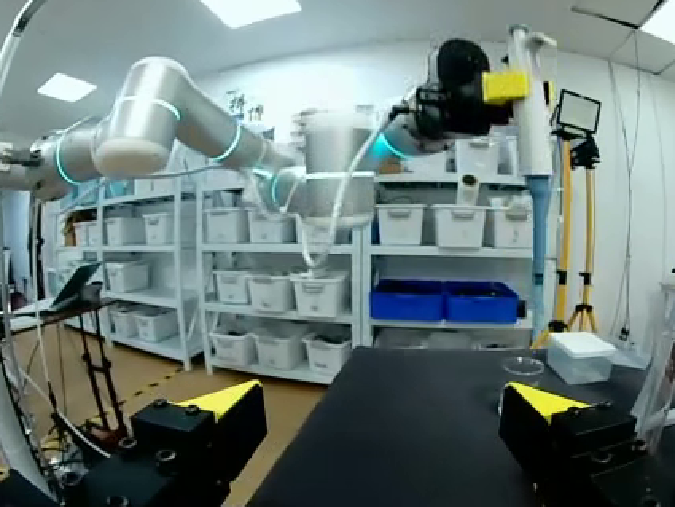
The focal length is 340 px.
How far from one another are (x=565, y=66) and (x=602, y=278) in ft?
5.726

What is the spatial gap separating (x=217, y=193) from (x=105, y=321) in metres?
1.773

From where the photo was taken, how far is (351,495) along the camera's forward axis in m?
0.285

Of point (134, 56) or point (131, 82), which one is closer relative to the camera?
point (131, 82)

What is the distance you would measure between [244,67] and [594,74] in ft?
10.134

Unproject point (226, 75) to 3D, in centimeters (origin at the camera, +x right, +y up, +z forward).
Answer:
(-111.3, 169.2, 279.3)

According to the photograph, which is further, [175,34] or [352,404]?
[175,34]

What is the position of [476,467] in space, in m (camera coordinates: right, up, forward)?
(0.154, -0.250, 0.307)

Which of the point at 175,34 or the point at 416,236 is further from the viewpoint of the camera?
the point at 175,34

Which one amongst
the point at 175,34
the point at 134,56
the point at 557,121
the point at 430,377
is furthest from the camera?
the point at 134,56

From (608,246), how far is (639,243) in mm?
317

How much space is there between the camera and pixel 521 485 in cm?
25.8

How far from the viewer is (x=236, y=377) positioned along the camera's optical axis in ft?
7.511

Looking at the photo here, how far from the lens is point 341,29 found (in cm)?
221.5

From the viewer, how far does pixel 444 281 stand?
2.336m

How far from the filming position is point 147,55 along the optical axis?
7.529ft

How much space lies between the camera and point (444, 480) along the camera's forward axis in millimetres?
294

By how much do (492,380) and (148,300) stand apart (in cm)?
270.6

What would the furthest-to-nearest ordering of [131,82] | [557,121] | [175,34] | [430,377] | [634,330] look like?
[175,34]
[634,330]
[557,121]
[430,377]
[131,82]

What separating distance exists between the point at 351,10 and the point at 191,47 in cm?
140.7

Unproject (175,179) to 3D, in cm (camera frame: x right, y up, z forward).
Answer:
(-122.8, 55.7, 228.5)

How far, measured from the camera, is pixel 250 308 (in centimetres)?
217.7

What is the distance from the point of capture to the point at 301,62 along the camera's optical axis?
257.2 cm
